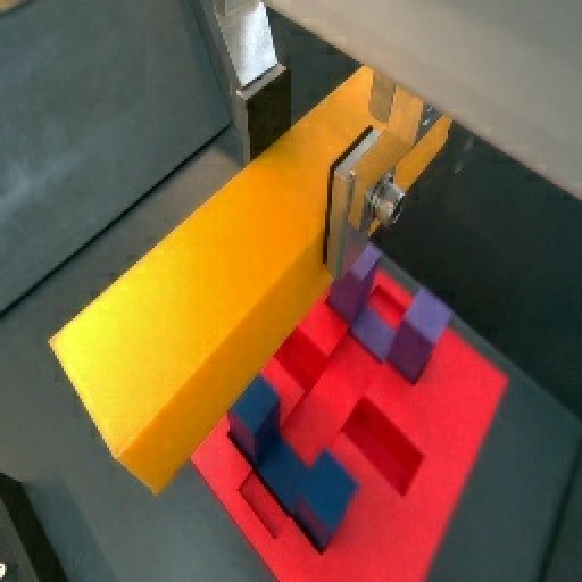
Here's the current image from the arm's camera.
Need to know the nearer one: point <489, 533> or point <158, 185>.
A. point <489, 533> B. point <158, 185>
A
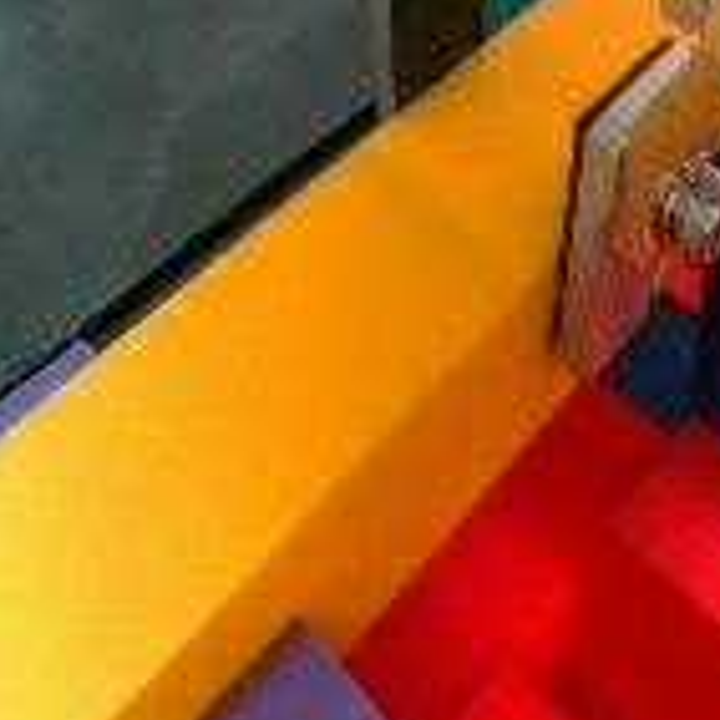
Need to know the nearer one: point <545, 524> or point <504, 707>.
A. point <504, 707> B. point <545, 524>
A
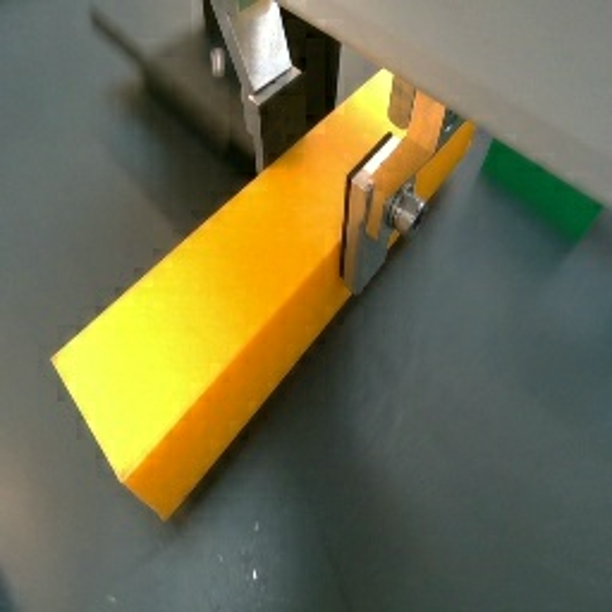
Need to know the nearer one: point <311, 457> or point <132, 137>.
A. point <311, 457> B. point <132, 137>
A
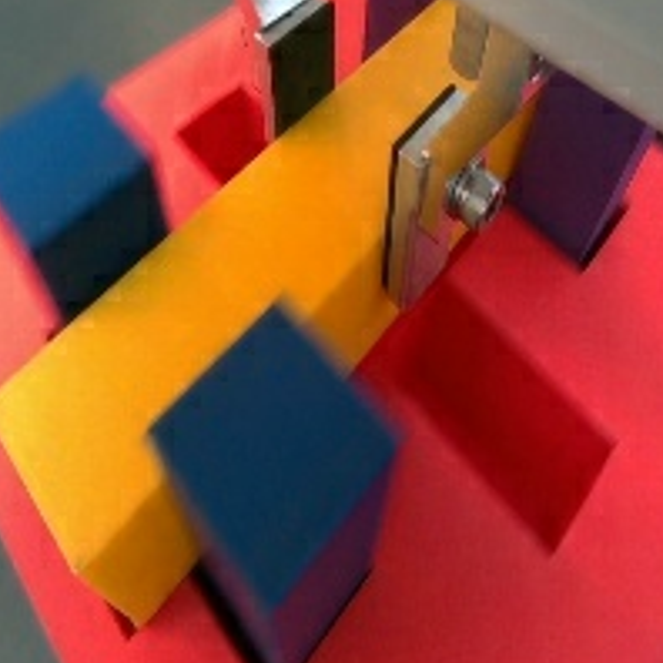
Need to know the nearer one: point <78, 256> or point <192, 41>.
A. point <78, 256> B. point <192, 41>
A
